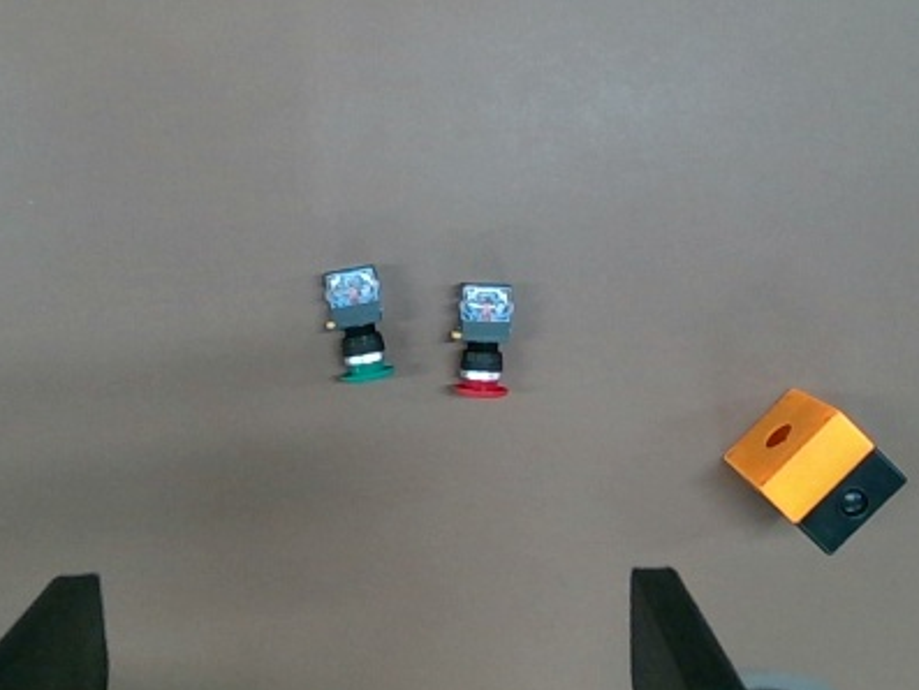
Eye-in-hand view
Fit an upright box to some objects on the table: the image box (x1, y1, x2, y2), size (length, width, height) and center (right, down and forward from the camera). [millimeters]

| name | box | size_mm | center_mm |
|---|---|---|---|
| orange and black block | [725, 389, 905, 553] | [73, 73, 77] | [234, 79, 626] |
| small device with green base | [324, 266, 394, 384] | [78, 37, 28] | [-70, -15, 623] |
| small device with red base | [451, 282, 514, 398] | [77, 38, 29] | [15, -6, 627] |

